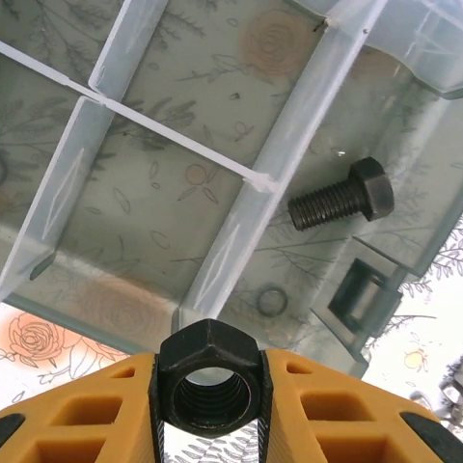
To place the black hex nut at (x=214, y=410) at the thick black bolt at (x=367, y=193), the robot would have to move it horizontally to the right in the image.
the on-screen vertical direction for getting the thick black bolt at (x=367, y=193) to the black hex nut at (x=214, y=410) is down
In distance from the camera, the black hex nut at (x=214, y=410) compared with the thick black bolt at (x=367, y=193) is closer.
